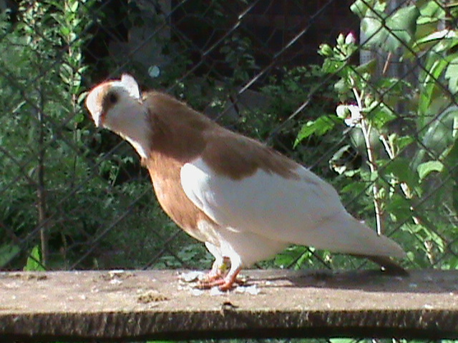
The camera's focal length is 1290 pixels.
Prompt: Estimate the camera's range to the thin stem at (371, 163).
Response: 5.1 feet.

